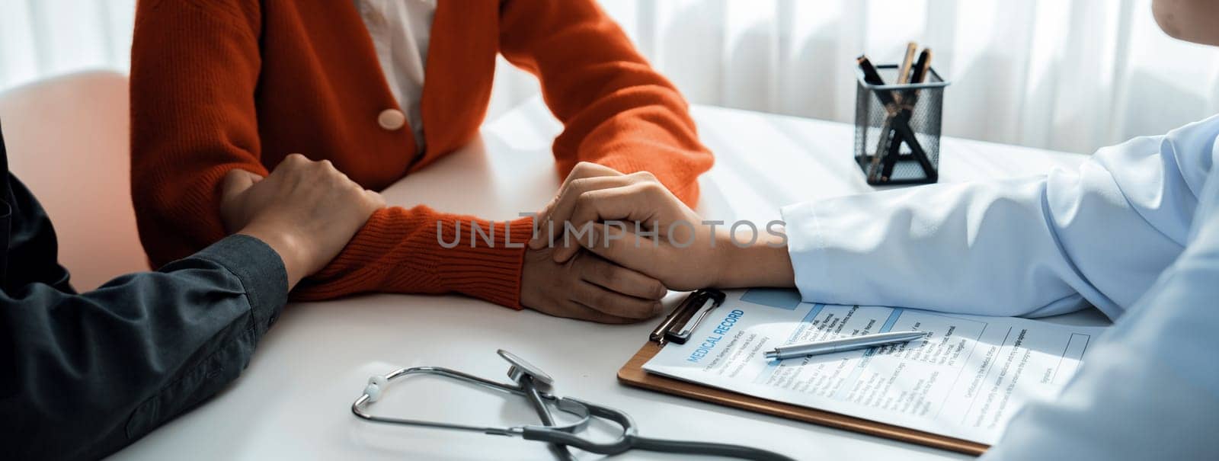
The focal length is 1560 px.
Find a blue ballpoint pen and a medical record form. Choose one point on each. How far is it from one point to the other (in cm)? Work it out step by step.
Blue ballpoint pen: at (841, 344), depth ≈ 115.3 cm
Medical record form: at (881, 377), depth ≈ 111.5 cm
Difference across the image ≈ 3.1 cm
Depth difference = 115.3 - 111.5 = 3.8 cm
Straight-line distance = √(difference across the image² + depth difference²) = √(3.1² + 3.8²) = 4.9 cm
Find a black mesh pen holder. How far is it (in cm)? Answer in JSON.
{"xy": [899, 128], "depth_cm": 146.4}
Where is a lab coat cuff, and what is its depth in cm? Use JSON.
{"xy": [807, 251], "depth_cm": 125.9}
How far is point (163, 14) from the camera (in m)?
1.365
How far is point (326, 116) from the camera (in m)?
1.522
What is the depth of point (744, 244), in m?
1.283
